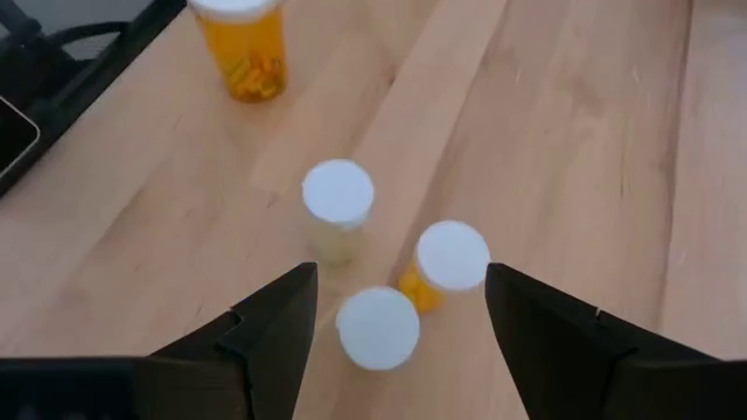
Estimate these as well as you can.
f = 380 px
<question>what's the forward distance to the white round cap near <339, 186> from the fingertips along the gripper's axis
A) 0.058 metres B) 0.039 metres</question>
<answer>B)</answer>
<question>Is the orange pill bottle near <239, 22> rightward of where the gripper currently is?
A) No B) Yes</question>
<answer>A)</answer>
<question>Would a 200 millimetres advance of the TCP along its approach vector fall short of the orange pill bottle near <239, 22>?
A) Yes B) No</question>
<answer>B)</answer>
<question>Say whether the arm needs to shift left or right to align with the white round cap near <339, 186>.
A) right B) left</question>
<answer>B)</answer>
